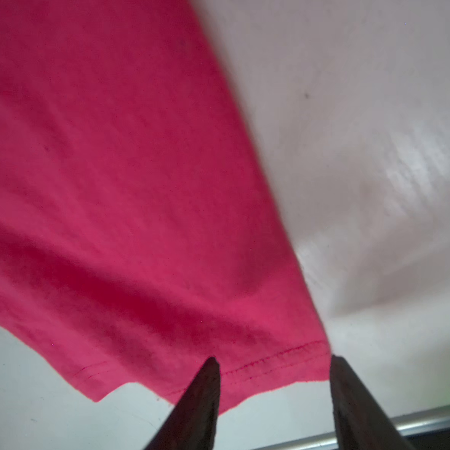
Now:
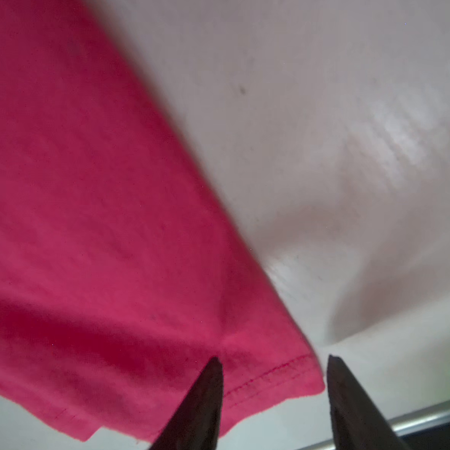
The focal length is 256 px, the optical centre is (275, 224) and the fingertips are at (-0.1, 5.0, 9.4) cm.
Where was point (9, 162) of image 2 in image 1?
[98, 131]
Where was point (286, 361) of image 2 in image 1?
[301, 344]
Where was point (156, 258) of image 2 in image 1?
[202, 231]
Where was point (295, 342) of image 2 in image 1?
[313, 327]
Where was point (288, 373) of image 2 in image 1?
[302, 355]
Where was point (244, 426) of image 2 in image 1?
[256, 401]
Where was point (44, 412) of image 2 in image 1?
[65, 368]
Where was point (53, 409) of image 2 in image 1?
[73, 366]
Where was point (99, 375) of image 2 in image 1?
[134, 331]
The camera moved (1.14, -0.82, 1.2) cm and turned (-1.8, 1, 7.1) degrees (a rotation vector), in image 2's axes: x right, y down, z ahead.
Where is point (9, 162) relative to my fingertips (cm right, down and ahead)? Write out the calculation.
Same point in image 1: (98, 131)
Lens distortion: small
Corrected for the turn = (98, 131) rotated by (1.8, -1, -7.1) degrees = (78, 144)
Disparity in x = 78 - 9 = 69 px
Pixels from centre = 78 - 275 = -197 px
Depth = (focal length * move right - pixels from centre * move ahead) / disparity = (256 * 1.14 - (-197) * 1.2) / 69 = (291.84 - (-236.4)) / 69 = 528.24 / 69 = 7.7 cm
Right of the camera ~ -8.1 cm
Down from the camera ~ -1.7 cm
From the fingertips = (right, down, depth) - fingertips = (-8.1, -1.7, 7.7) - (-0.1, 5.0, 9.4) = (-8.0, -6.7, -1.7) cm
Would the fingertips close on that exact spot? no
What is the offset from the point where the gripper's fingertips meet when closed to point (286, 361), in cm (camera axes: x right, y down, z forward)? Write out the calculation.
Same point in image 1: (301, 344)
Lens distortion: small
Corrected for the turn = (301, 344) rotated by (1.8, -1, -7.1) degrees = (310, 330)
Disparity in y = 330 - 361 = -31 px
Pixels from centre = 330 - 224 = 106 px
Depth = (focal length * move down - pixels from centre * move ahead) / disparity = (256 * (-0.82) - 106 * 1.2) / (-31) = (-209.92 - 127.2) / (-31) = -337.12 / (-31) = 10.9 cm
Right of the camera ~ 0.5 cm
Down from the camera ~ 5.5 cm
From the fingertips = (right, down, depth) - fingertips = (0.5, 5.5, 10.9) - (-0.1, 5.0, 9.4) = (0.6, 0.5, 1.5) cm
Would the fingertips close on that exact spot? maybe
